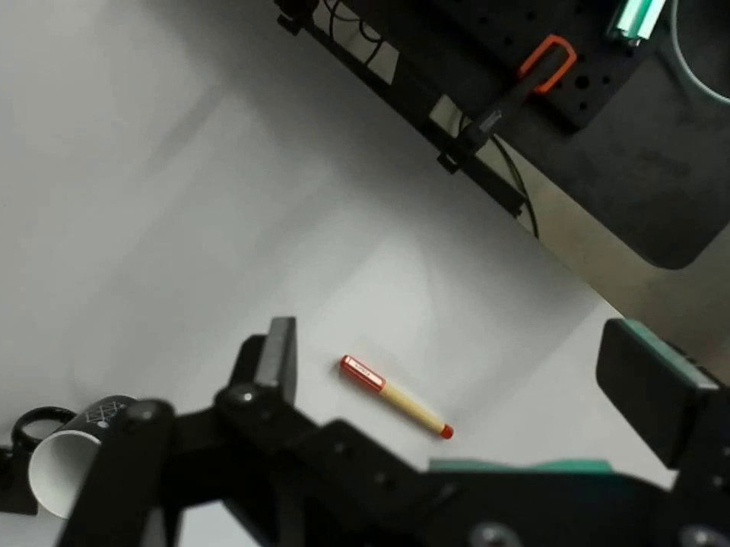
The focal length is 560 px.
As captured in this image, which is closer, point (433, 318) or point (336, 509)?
point (336, 509)

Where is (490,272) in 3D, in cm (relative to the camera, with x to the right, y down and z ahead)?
(12.2, -0.1, 55.0)

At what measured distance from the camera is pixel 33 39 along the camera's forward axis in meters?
0.54

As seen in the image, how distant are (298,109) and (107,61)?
19.5 cm

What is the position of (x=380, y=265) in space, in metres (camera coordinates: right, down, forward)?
(0.015, -0.008, 0.552)

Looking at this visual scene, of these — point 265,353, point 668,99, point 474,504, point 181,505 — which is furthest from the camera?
point 668,99

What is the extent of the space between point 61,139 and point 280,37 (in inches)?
9.50

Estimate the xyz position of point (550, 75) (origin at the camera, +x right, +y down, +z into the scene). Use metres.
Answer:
(0.144, -0.154, 0.441)

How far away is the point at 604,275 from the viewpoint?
1.35 metres

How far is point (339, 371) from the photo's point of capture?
1.847 feet

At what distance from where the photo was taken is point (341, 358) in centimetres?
56.2

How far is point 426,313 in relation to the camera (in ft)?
1.82

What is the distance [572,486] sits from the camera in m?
0.10

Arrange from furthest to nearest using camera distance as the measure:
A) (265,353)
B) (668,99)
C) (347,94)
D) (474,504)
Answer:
(347,94), (668,99), (265,353), (474,504)

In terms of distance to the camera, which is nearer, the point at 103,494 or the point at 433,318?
the point at 103,494

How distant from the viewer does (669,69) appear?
0.45m

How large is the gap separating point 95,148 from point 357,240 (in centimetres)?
27.8

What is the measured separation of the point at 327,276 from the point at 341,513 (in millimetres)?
470

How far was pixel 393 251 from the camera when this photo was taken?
550 mm

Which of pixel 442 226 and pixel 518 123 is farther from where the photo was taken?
pixel 442 226

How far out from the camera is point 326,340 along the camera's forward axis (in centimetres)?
56.0

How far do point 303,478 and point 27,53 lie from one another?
0.61 meters

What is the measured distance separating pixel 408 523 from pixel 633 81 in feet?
1.53
